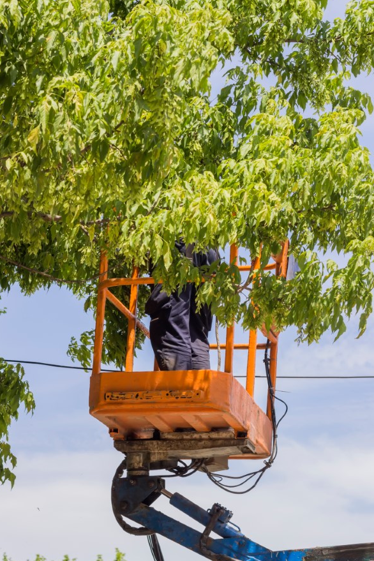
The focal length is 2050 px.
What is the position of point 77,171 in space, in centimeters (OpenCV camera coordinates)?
(-72, -72, 1343)

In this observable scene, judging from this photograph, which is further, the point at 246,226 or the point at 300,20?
the point at 300,20

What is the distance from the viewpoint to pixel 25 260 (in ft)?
72.6

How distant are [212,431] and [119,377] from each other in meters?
1.19

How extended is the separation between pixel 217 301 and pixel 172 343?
1125 millimetres

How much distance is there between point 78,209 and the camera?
1405cm

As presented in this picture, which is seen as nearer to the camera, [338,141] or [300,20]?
[338,141]

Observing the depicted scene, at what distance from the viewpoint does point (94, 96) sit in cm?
1297

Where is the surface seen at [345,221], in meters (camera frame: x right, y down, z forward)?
(1.24, -0.46, 16.02)

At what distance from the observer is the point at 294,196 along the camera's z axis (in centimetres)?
1586

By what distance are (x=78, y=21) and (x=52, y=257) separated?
7.30m

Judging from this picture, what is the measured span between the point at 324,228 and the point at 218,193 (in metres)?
1.55

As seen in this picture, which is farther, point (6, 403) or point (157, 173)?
point (6, 403)

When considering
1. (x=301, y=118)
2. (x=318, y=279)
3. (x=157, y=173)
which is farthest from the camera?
(x=301, y=118)

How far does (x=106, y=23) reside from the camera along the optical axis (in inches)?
614

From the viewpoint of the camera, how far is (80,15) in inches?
540

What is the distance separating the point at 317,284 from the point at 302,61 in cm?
538

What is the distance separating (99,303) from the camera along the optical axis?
17.8 m

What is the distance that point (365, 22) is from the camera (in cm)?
2021

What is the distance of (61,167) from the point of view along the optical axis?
1290 centimetres

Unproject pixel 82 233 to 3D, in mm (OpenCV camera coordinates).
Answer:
(-950, -424, 18617)

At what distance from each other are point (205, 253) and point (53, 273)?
654 cm

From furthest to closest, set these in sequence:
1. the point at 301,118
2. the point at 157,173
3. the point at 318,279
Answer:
the point at 301,118 > the point at 318,279 > the point at 157,173
